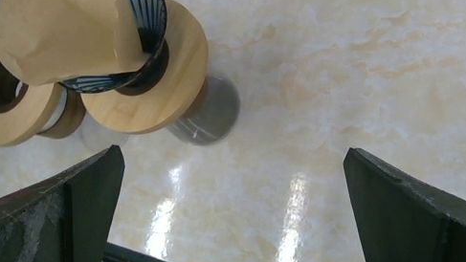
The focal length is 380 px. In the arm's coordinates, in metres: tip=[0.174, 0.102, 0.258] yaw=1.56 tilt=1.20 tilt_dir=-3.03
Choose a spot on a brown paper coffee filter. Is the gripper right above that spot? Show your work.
Brown paper coffee filter: pixel (65, 21)
Where the gripper would land: (316, 198)
Gap right in the image ≈ -0.110 m
Gap up in the image ≈ 0.088 m
Image right, in the arm's axes = (cos(yaw), sin(yaw)) = (cos(1.56), sin(1.56)) = (0.011, 1.000)
Image up, in the arm's axes = (-sin(yaw), cos(yaw)) = (-1.000, 0.011)
Move = gap right × image right + gap up × image up = -0.110 × (0.011, 1.000) + 0.088 × (-1.000, 0.011) = (-0.089, -0.109) m
Goal = tip + move = (0.174, 0.102) + (-0.089, -0.109) = (0.085, -0.007) m
Length of the move = √((-0.089)² + (-0.109)²) = 0.141 m
Lined up (within 0.02 m)? 0.141 ≥ 0.02, so no
